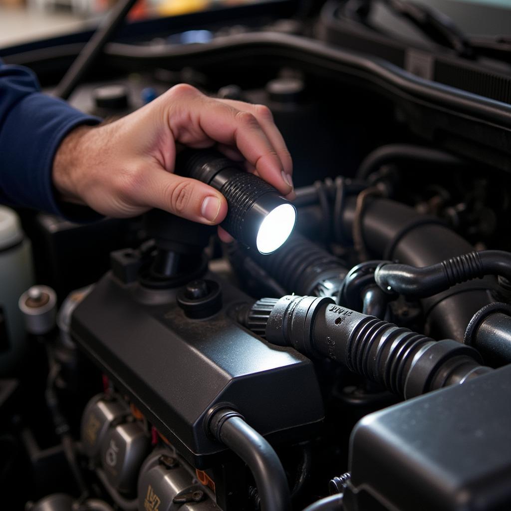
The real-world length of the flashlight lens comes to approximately 37 mm.
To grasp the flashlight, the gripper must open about 40 mm.
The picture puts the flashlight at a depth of 681 mm.
